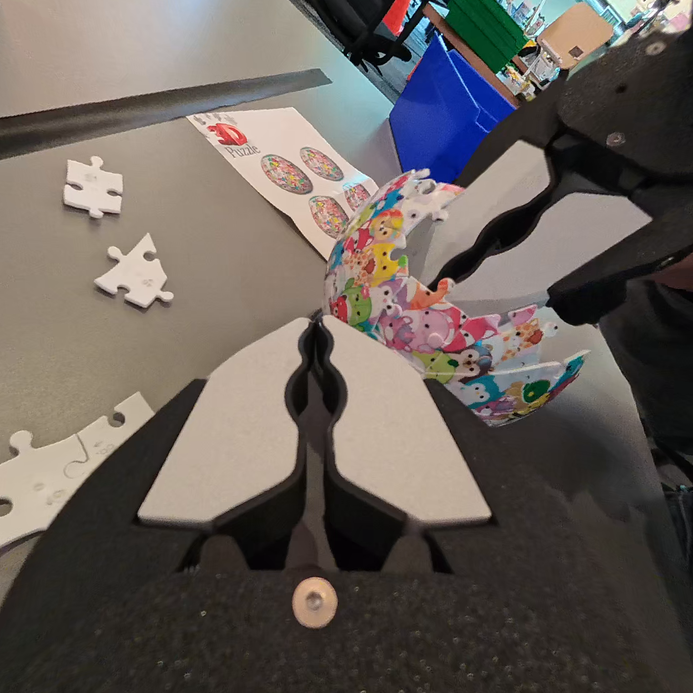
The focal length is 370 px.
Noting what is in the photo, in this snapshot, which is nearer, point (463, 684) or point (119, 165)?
point (463, 684)

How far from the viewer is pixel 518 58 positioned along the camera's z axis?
2240 mm

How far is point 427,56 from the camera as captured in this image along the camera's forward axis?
1.550ft

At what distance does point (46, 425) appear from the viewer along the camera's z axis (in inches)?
4.74

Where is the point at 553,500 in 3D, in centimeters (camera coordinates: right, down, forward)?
(3.6, 2.8, 6.9)

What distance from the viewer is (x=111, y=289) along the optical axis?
0.510ft

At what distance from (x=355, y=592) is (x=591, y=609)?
0.110 feet

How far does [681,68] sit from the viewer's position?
145 mm

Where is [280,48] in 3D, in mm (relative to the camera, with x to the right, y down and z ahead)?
(-81, -351, 427)

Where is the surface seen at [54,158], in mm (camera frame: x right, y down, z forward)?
(-148, -95, 174)

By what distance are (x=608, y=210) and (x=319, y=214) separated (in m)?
0.197

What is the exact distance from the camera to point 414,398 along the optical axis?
9.0cm

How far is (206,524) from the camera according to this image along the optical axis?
0.060 metres

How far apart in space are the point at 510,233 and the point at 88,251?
19.1cm

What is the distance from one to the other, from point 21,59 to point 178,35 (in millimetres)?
157

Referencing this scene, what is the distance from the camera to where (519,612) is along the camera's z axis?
0.050 meters

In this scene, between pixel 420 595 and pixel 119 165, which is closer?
pixel 420 595

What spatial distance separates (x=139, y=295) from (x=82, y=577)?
13.8cm

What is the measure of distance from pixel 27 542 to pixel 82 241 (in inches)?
4.95

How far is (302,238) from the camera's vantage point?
26.6 centimetres
